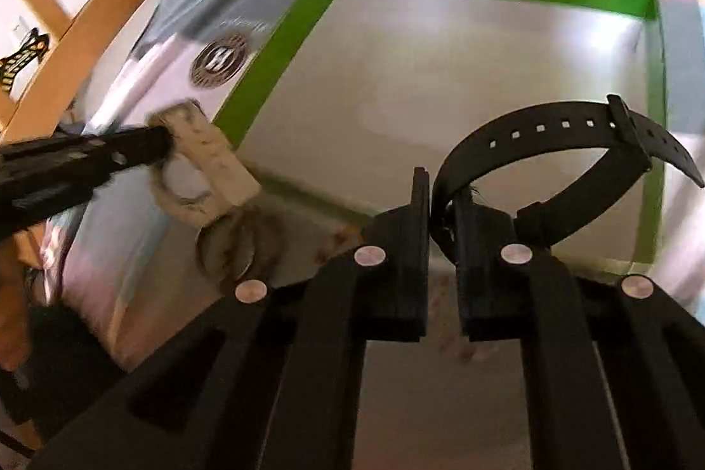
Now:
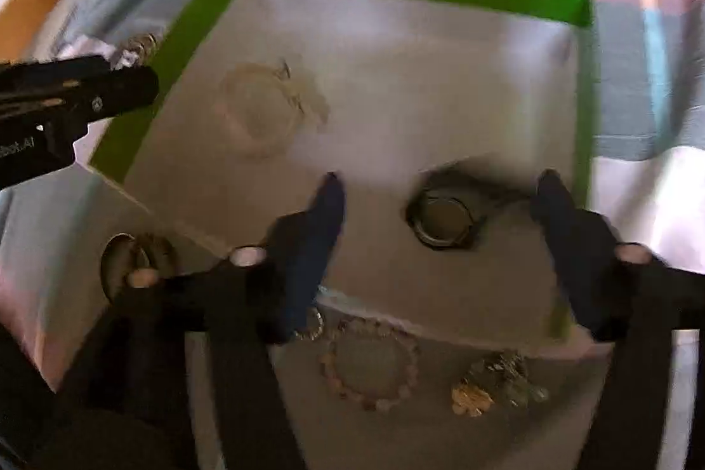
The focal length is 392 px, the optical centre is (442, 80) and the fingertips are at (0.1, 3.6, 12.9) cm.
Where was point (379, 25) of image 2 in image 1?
[468, 20]
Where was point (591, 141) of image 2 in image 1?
[661, 118]
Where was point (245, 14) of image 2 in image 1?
[343, 12]
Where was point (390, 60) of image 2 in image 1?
[479, 50]
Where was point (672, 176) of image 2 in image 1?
out of view
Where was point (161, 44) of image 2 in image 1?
[266, 40]
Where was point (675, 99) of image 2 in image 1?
out of view
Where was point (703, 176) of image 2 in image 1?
out of view
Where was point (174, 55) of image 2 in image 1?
[281, 48]
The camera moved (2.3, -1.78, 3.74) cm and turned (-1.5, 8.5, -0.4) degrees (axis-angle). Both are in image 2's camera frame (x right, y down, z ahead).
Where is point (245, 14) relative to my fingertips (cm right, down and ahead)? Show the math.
In image 1: (343, 12)
Lens distortion: too large to triangulate
Depth by eye ≈ 30.2 cm
Right of the camera ≈ -16.9 cm
Down from the camera ≈ -5.6 cm
From the fingertips = (right, down, depth) - fingertips = (-16.9, -5.6, 30.2) - (0.1, 3.6, 12.9) = (-17.0, -9.2, 17.3) cm
Between the fingers? no
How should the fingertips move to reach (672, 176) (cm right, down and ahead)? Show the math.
In image 1: out of view, so can't triangulate
Depth by eye ≈ 20.9 cm
Right of the camera ≈ 14.3 cm
Down from the camera ≈ 6.0 cm
From the fingertips = (right, down, depth) - fingertips = (14.3, 6.0, 20.9) - (0.1, 3.6, 12.9) = (14.2, 2.4, 8.0) cm
Between the fingers? no
